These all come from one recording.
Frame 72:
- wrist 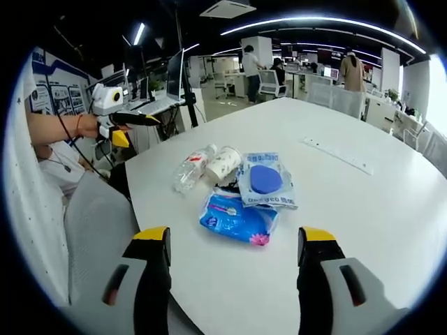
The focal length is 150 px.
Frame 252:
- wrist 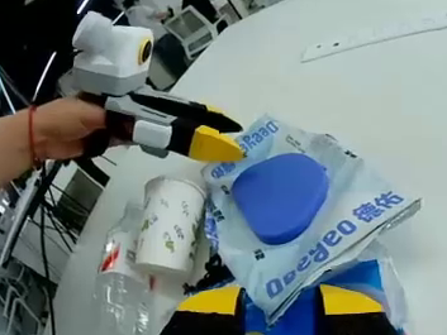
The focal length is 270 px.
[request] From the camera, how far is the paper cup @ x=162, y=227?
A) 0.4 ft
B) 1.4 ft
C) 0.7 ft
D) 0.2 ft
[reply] C) 0.7 ft
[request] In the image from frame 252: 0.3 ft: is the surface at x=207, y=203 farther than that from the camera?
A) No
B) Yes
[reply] B) Yes
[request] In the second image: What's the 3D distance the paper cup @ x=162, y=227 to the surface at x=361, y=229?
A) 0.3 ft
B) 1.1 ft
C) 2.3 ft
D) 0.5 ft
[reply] D) 0.5 ft
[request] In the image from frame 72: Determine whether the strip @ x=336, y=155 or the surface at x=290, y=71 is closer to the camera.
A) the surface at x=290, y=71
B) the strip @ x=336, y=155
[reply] B) the strip @ x=336, y=155
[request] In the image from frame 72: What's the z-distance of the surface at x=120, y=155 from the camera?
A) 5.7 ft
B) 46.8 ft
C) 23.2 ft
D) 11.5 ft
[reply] A) 5.7 ft
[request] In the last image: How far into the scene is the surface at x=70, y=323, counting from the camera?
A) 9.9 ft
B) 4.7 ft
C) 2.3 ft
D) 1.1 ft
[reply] D) 1.1 ft
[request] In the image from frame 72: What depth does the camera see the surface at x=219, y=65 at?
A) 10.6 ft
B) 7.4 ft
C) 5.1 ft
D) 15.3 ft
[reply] D) 15.3 ft
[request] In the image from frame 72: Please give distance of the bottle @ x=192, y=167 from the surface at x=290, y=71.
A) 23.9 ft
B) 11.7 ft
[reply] B) 11.7 ft
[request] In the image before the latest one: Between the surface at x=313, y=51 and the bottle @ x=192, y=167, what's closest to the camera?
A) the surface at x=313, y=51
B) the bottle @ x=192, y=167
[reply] B) the bottle @ x=192, y=167
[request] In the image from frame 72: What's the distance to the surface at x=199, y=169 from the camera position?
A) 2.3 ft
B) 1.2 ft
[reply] B) 1.2 ft
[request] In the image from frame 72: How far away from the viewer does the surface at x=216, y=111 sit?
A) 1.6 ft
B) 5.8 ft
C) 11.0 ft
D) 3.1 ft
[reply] C) 11.0 ft
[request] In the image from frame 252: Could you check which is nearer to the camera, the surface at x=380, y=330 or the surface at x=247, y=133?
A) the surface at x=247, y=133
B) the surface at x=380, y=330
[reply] B) the surface at x=380, y=330
